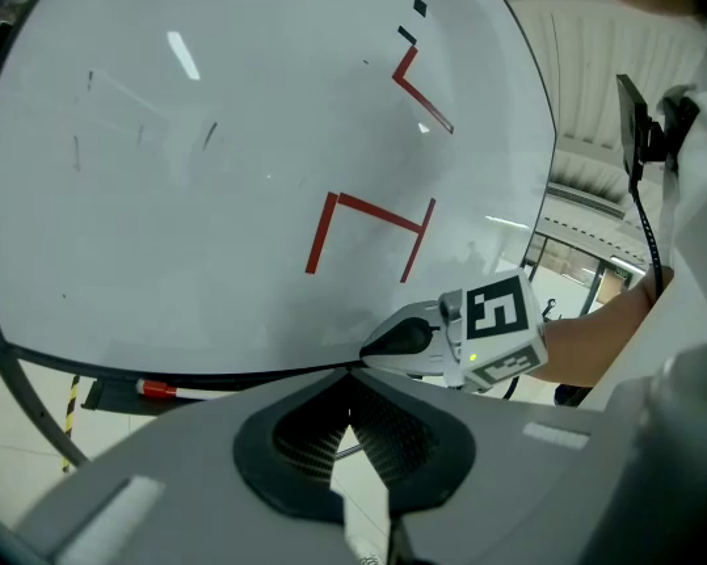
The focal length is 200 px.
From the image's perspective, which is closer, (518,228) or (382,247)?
(382,247)

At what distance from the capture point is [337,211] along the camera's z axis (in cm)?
18.3

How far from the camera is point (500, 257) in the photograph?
0.47 metres

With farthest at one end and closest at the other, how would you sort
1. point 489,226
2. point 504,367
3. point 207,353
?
1. point 489,226
2. point 207,353
3. point 504,367

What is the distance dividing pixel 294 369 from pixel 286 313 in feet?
0.29

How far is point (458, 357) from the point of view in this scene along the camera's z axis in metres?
0.17

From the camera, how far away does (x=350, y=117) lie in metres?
0.15

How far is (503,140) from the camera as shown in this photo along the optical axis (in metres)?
0.28

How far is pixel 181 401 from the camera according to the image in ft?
0.47

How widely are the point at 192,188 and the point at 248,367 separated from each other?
0.19 meters

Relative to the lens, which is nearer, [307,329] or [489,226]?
[307,329]

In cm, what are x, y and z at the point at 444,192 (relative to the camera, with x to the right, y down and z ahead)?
(12.7, -12.6, 24.9)

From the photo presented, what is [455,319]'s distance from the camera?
0.19m

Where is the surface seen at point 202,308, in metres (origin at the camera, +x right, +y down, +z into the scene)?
(-0.134, 0.024, 0.151)

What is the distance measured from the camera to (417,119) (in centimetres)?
18.0

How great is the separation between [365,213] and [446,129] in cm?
16.8

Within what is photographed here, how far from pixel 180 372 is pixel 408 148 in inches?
13.67

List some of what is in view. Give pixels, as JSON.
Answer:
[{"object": "marker", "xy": [173, 392]}]
